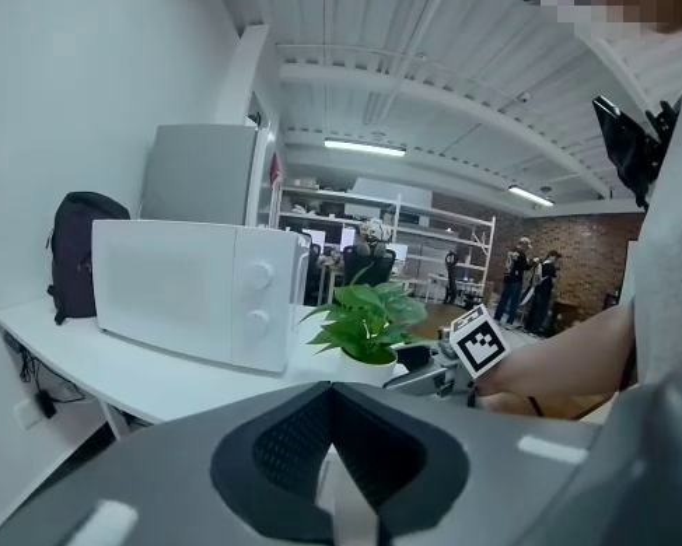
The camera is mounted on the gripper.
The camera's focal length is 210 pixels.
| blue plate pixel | not in frame |
